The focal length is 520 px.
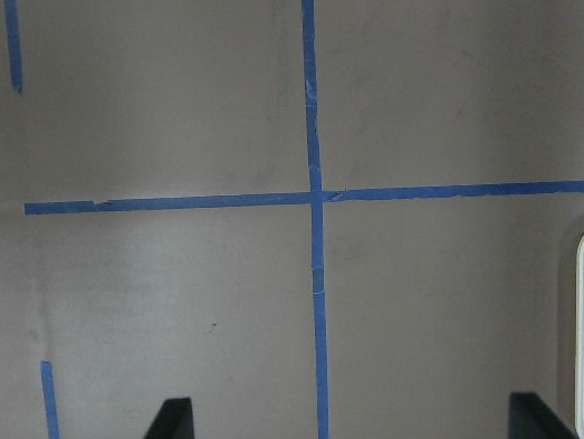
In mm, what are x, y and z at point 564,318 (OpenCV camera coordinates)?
(243, 89, 456)

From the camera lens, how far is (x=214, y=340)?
18.36 inches

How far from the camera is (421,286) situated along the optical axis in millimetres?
455

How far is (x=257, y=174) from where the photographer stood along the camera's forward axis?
0.44m

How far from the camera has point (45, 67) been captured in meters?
0.44

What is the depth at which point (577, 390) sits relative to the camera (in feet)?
1.51

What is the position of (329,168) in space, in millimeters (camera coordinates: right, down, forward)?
(32, -44, 442)

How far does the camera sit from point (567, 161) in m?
0.44

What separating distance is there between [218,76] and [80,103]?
117mm

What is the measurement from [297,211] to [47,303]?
235mm

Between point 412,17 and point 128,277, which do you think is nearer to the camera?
point 412,17

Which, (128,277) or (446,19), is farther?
(128,277)

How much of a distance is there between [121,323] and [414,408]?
27.6 cm

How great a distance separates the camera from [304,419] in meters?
0.47

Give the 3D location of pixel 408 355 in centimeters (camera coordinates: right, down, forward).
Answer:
(10.4, 12.3, 46.4)

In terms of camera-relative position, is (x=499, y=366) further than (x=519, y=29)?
Yes

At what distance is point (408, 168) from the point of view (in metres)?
0.44

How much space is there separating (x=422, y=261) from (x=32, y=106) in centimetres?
35.6

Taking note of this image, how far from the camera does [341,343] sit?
0.46 m

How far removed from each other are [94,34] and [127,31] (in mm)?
28

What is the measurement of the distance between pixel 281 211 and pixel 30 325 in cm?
24.6
